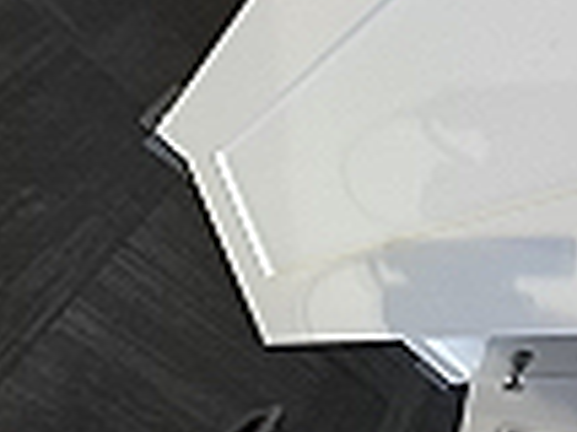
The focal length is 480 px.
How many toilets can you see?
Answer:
None
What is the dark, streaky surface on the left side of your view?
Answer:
The floor
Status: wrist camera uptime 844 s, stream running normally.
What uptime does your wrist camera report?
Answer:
844 s
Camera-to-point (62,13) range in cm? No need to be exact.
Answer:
about 83 centimeters
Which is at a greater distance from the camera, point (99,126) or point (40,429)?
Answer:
point (99,126)
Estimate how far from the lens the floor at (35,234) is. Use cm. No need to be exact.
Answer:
about 74 centimeters
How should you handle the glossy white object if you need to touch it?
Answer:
Touch it gently and avoid scraping its shiny surface or knocking its corners.
